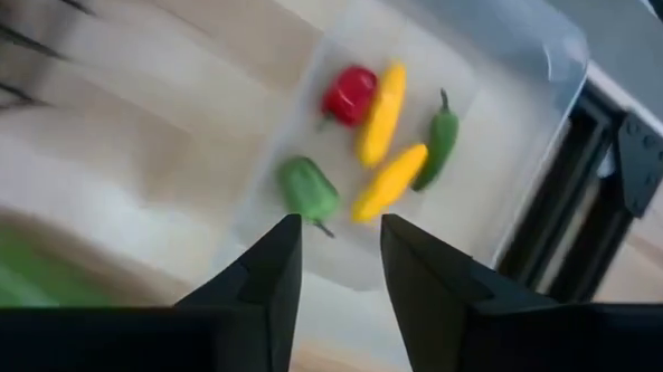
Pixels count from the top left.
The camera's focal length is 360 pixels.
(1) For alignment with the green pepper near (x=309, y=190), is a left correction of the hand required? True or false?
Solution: True
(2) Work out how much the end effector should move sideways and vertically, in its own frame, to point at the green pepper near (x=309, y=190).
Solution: Left 1.4 centimetres; down 2.1 centimetres
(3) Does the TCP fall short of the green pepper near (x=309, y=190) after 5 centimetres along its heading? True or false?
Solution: True
